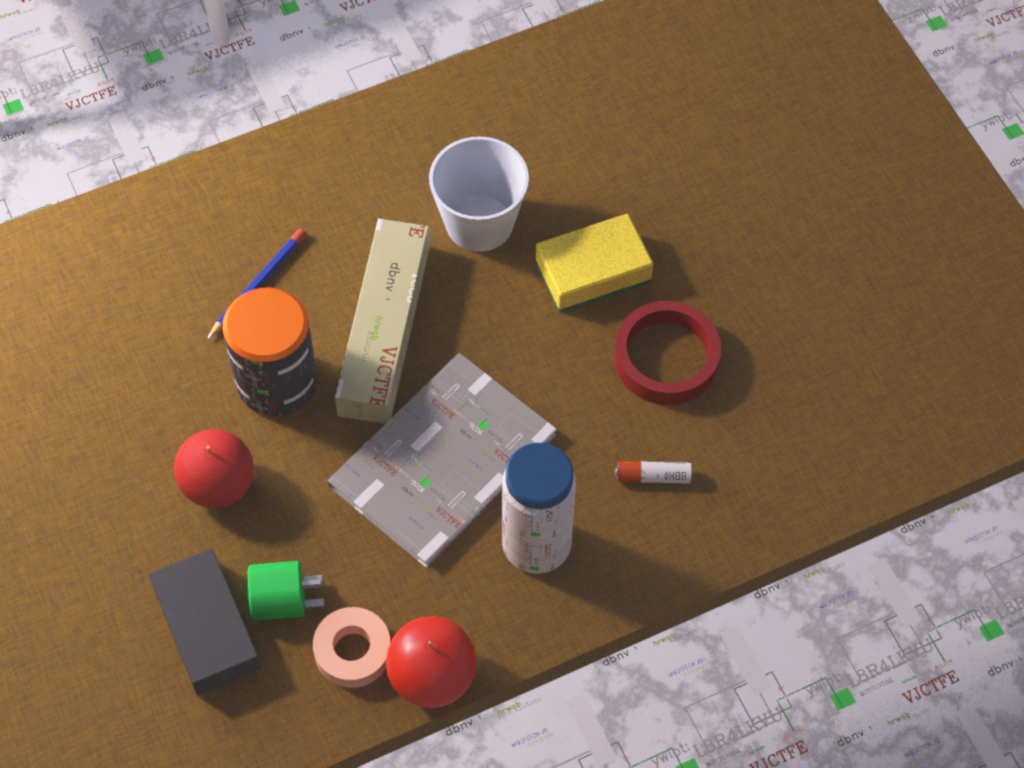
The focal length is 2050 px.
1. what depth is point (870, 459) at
About 1.83 metres.
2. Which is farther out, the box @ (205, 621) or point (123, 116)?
Point (123, 116).
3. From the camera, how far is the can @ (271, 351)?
About 1.75 metres.
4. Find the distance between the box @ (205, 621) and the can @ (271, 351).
About 0.24 metres.
